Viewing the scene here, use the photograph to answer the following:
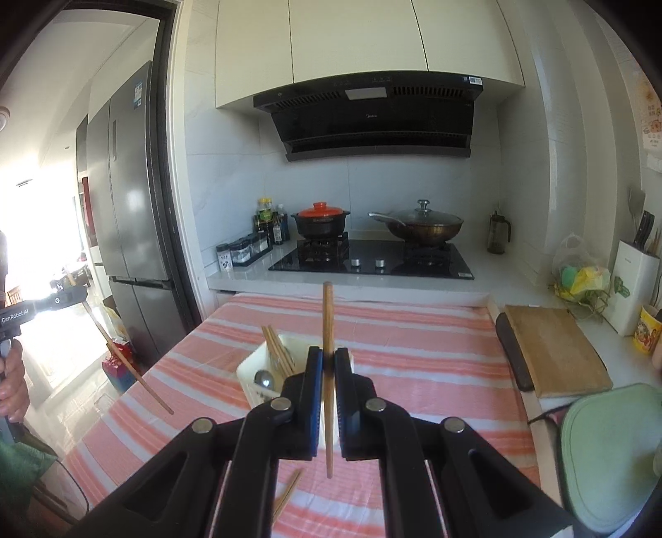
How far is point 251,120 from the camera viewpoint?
110.7cm

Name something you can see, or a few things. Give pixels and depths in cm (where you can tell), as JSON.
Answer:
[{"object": "striped desk", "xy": [435, 373], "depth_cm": 47.8}, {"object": "white utensil holder", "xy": [257, 373], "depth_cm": 41.2}, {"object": "darker chopstick", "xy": [328, 331]}]

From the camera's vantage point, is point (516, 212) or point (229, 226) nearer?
point (516, 212)

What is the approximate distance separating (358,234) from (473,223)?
1.990 ft

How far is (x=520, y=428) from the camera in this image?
11.84 inches

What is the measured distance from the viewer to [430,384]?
45.0 centimetres

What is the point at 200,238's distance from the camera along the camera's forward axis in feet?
2.96

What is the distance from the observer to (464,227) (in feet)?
3.66

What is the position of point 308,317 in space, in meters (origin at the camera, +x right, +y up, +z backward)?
(-0.053, -0.091, -0.728)

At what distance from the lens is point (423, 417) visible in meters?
0.38

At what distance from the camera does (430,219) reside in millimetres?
839

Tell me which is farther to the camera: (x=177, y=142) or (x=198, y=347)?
(x=177, y=142)

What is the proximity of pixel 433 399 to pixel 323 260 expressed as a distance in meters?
0.71

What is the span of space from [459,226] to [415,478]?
3.135 feet

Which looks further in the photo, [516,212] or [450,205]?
[450,205]

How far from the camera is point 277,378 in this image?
1.392 ft

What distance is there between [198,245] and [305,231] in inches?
17.38

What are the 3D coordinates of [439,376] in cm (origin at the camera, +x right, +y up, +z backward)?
(23.4, -18.6, -46.5)
